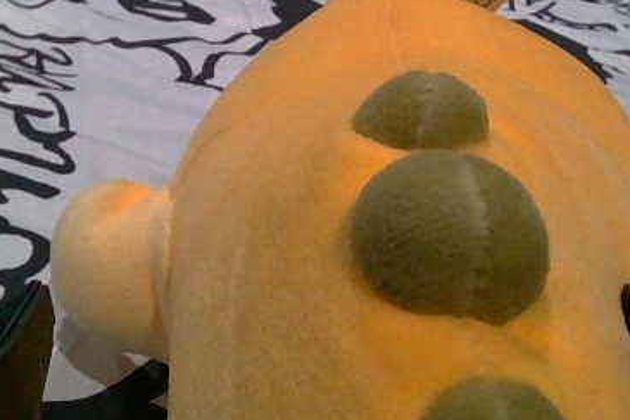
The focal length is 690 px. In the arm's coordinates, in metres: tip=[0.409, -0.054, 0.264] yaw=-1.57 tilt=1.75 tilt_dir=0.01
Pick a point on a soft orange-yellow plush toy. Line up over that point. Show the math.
Soft orange-yellow plush toy: pixel (273, 320)
Going straight down, the gripper lands at: (326, 308)
Gap right in the image: about -0.008 m
Gap up in the image: about -0.012 m
Image right, in the arm's axes = (cos(yaw), sin(yaw)) = (cos(-1.57), sin(-1.57)) = (0.001, -1.000)
Image up, in the arm's axes = (-sin(yaw), cos(yaw)) = (1.000, 0.001)
Move = gap right * image right + gap up * image up = -0.008 * (0.001, -1.000) + (-0.012) * (1.000, 0.001) = (-0.012, 0.008) m
New position = tip + move = (0.409, -0.054) + (-0.012, 0.008) = (0.397, -0.046) m
Length of the move = sqrt((-0.012)^2 + 0.008^2) = 0.014 m
Lined up to begin with (within 0.02 m)? 0.014 < 0.02, so yes
